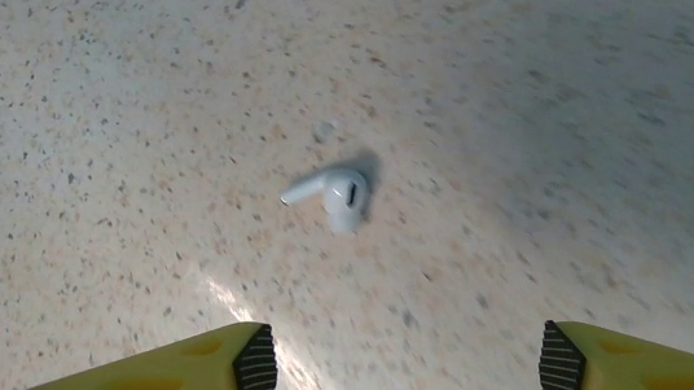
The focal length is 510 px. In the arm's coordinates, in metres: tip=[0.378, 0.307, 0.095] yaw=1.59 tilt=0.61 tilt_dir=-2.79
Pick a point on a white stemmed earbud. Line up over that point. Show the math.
White stemmed earbud: pixel (343, 187)
Spot straight below the gripper: (459, 289)
Offset right in the picture ≈ -0.036 m
Offset up in the picture ≈ 0.035 m
Picture right, in the arm's axes = (cos(yaw), sin(yaw)) = (cos(1.59), sin(1.59)) = (-0.019, 1.000)
Picture up, in the arm's axes = (-sin(yaw), cos(yaw)) = (-1.000, -0.019)
Move = offset right · picture right + offset up · picture up = -0.036 · (-0.019, 1.000) + 0.035 · (-1.000, -0.019) = (-0.034, -0.037) m
New position = tip + move = (0.378, 0.307) + (-0.034, -0.037) = (0.344, 0.270) m
Distance to move = √((-0.034)² + (-0.037)²) = 0.050 m
Lined up before moving (within 0.02 m)? 0.050 ≥ 0.02, so no
